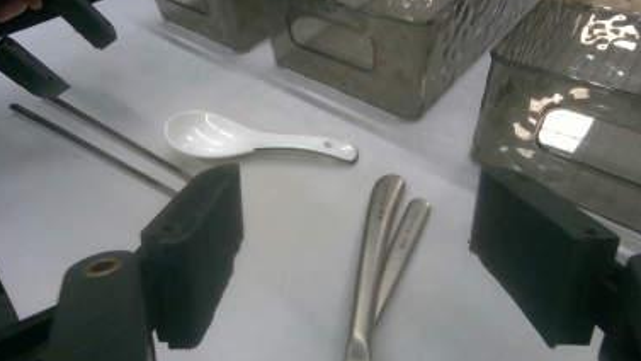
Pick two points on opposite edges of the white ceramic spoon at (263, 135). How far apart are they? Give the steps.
Physical span ≈ 11.7 cm
Endpoints: (165, 133), (333, 138)
Span in pixels = √((333 - 165)² + (138 - 133)²) = 168 px
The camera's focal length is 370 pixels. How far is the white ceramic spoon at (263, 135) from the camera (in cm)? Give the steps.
Distance = focal length · physical span / span in pixels = 370 · 11.7 / 168 = 25.8 cm
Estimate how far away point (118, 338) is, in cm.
4.9
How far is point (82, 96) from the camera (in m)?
0.337
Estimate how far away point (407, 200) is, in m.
0.225
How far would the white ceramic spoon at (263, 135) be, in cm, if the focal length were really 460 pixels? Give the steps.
Distance = focal length · physical span / span in pixels = 460 · 11.7 / 168 = 32.0 cm
